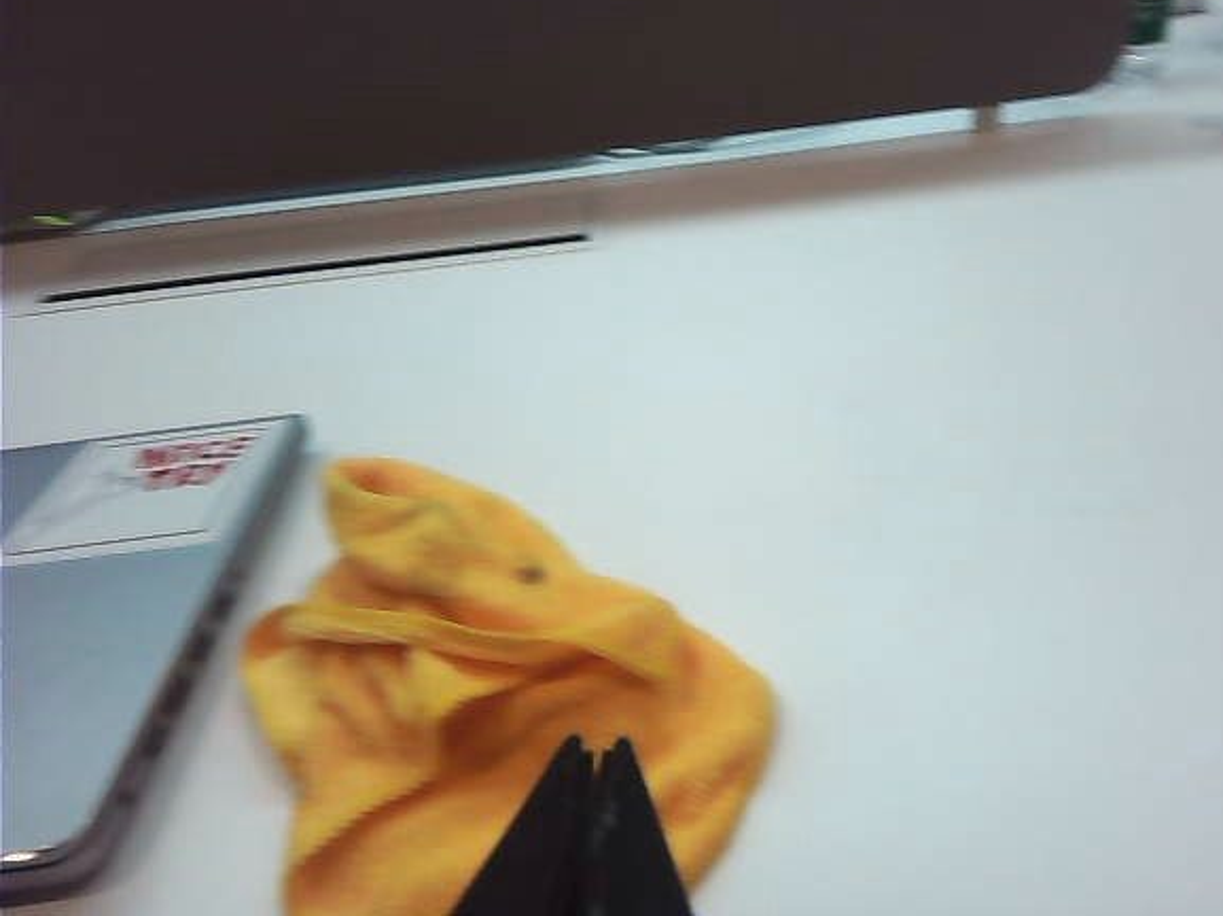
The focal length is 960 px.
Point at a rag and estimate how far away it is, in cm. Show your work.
Location: (488, 717)
Endpoints: (244, 687), (770, 687)
Span in pixels = 770 - 244 = 526 px
True span ≈ 16.7 cm
Depth = focal length · true span / span in pixels = 960 · 16.7 / 526 = 30.5 cm
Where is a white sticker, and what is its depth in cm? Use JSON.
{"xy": [166, 467], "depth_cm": 41.7}
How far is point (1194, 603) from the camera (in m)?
0.319
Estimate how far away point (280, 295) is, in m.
0.614
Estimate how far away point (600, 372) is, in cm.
49.1
